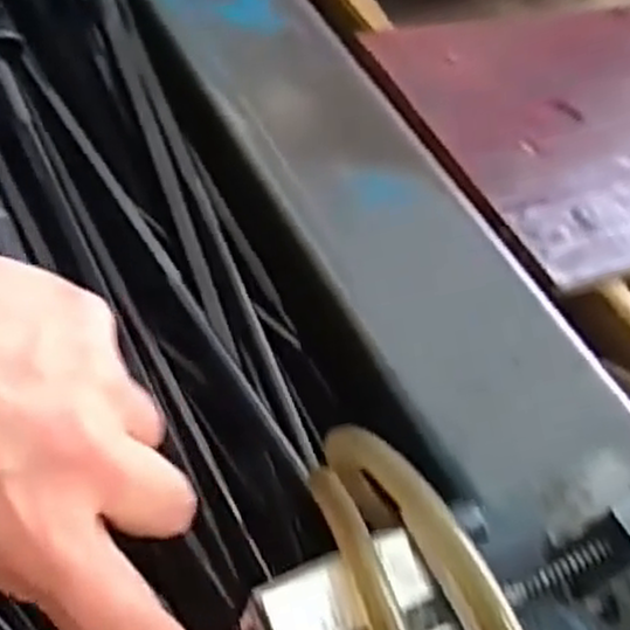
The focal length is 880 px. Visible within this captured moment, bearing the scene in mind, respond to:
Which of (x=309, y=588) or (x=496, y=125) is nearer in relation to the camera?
(x=309, y=588)

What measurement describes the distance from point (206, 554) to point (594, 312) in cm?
18.6

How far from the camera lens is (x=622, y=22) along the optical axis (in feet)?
1.709

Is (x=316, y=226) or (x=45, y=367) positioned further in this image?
(x=316, y=226)

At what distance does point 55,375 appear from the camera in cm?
22.8

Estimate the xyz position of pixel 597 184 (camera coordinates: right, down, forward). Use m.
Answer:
(0.131, -0.062, 0.423)

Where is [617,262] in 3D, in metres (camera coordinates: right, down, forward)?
(0.130, -0.024, 0.398)

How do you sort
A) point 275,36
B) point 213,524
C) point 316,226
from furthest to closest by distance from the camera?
point 275,36 → point 316,226 → point 213,524

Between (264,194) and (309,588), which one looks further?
(264,194)

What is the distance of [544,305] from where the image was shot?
362mm

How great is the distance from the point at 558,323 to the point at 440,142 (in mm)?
99

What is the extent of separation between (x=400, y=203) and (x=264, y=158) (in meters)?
0.064

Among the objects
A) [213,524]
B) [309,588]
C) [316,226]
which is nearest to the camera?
[309,588]

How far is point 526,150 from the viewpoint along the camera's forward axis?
42.0cm

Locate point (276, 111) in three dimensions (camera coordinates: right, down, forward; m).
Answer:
(-0.018, -0.093, 0.396)

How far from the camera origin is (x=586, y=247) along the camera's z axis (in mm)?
398

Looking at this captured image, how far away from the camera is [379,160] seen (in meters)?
0.385

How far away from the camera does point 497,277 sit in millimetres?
363

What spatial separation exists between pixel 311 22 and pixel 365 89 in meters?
0.057

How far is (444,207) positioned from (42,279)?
7.40 inches

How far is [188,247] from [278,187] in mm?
54

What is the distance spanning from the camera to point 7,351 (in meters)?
0.226

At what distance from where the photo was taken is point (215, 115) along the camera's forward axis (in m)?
0.397
